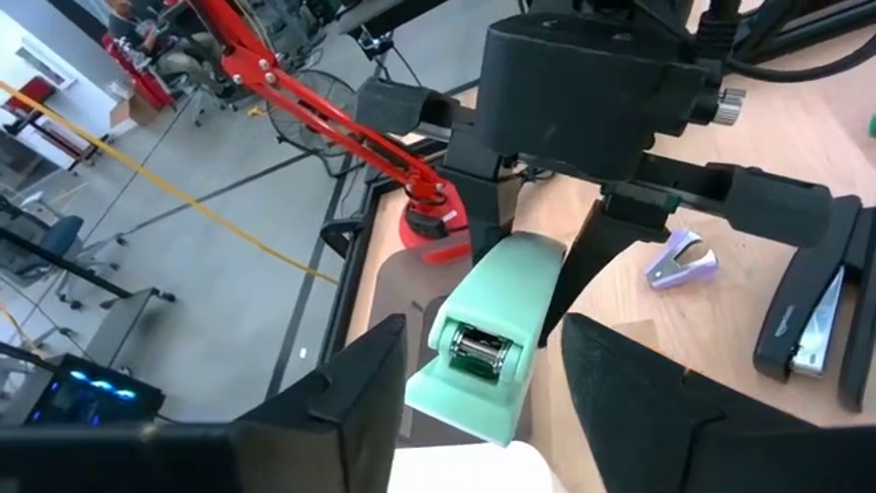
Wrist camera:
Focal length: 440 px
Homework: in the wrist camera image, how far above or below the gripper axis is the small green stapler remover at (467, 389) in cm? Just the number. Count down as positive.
+2.5

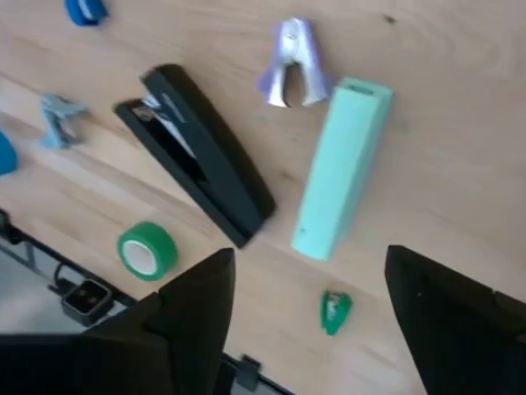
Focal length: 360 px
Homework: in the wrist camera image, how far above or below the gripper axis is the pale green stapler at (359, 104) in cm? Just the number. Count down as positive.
-3.5

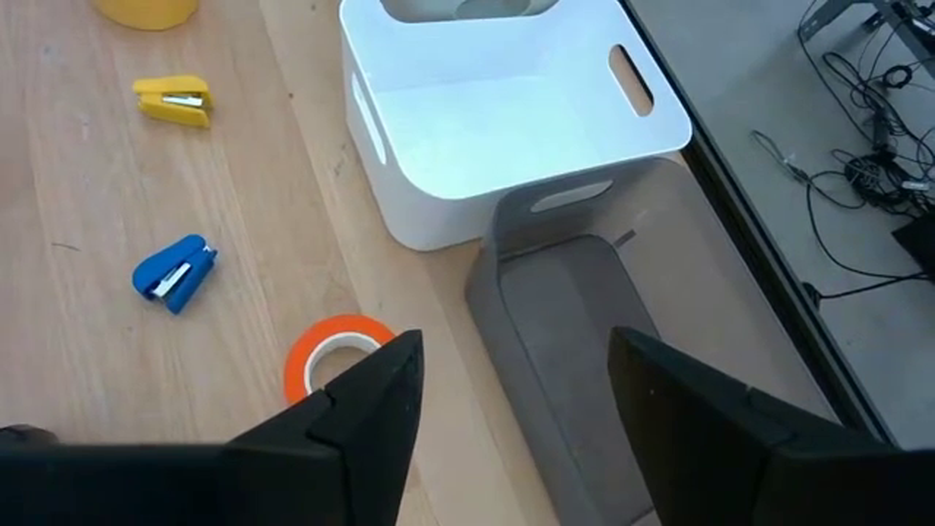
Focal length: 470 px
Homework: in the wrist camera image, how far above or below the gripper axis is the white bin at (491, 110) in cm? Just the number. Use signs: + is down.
-4.0

